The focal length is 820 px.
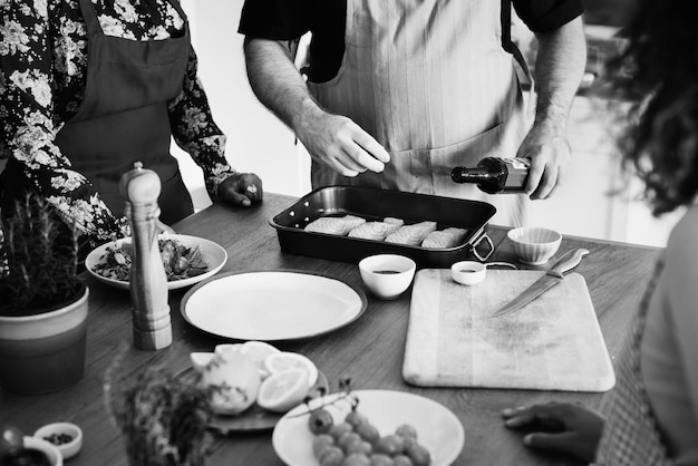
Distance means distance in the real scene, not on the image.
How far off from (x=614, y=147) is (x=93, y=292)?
3.96 ft

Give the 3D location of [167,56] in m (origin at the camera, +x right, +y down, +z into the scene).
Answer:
(-0.56, -0.54, 2.53)

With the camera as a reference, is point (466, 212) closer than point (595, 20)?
Yes

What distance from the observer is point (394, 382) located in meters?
1.38

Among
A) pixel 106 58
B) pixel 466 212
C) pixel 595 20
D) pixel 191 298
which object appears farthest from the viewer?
pixel 595 20

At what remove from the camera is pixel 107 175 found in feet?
8.09

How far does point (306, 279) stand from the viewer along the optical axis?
5.74 feet

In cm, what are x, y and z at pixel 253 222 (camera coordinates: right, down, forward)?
(-25, -3, 213)

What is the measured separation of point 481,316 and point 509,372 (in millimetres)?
219

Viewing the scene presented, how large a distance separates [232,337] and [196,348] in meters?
0.07

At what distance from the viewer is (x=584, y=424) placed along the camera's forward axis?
1.19 metres

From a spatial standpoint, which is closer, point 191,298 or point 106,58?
point 191,298

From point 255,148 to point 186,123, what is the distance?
6.70ft

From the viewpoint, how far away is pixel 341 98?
2248 millimetres

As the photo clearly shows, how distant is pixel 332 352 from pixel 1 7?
4.47ft

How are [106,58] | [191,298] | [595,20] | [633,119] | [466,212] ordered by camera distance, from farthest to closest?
1. [595,20]
2. [106,58]
3. [466,212]
4. [191,298]
5. [633,119]

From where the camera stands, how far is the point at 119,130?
249 centimetres

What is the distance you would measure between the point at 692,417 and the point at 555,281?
0.73 m

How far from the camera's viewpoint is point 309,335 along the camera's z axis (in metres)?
1.48

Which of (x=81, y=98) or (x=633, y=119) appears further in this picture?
(x=81, y=98)

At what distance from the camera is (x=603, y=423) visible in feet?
3.88

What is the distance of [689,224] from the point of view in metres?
0.94

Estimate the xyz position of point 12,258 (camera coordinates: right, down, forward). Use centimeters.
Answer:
(-53, 4, 128)
